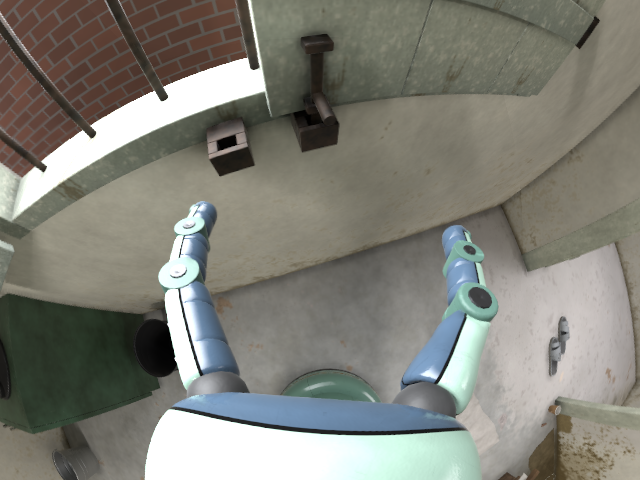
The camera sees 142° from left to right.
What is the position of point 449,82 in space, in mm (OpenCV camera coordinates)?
(163, -198, 254)

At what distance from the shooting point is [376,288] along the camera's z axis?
1171 millimetres

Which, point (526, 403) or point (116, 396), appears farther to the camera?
point (526, 403)

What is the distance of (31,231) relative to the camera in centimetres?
24.2

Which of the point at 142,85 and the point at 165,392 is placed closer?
the point at 165,392

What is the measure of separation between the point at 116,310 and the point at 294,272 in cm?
87.5

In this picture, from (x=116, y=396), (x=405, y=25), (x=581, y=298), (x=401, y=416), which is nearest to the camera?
(x=401, y=416)

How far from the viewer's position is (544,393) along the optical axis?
37.93 inches

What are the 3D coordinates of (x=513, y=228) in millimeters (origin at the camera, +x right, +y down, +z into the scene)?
(1167, -69, 1253)

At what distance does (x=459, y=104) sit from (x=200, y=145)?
1.303 feet

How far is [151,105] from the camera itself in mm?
237

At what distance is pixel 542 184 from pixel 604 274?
1.376m

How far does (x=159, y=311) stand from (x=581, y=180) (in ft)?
6.974

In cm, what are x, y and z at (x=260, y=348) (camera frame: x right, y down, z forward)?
(-27.0, 49.2, 108.1)

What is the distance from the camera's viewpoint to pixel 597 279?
1173mm

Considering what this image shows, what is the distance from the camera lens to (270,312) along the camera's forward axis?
1131 mm

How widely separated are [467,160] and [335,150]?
1.314 feet

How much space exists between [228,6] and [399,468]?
6.024 feet

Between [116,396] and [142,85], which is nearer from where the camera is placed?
[116,396]

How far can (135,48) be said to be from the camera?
0.160 m

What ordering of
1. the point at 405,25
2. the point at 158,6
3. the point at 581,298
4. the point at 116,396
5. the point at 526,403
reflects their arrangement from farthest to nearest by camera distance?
the point at 581,298 → the point at 526,403 → the point at 158,6 → the point at 116,396 → the point at 405,25

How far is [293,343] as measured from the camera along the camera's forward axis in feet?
3.581

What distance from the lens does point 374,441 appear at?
0.98 inches
